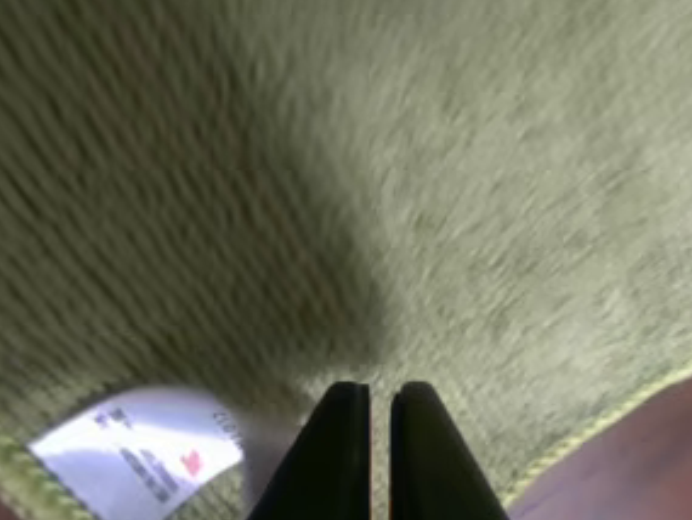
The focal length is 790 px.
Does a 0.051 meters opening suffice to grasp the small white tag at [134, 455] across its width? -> Yes
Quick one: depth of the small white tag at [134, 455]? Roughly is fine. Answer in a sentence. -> The small white tag at [134, 455] lies at roughly 0.10 meters from the camera.
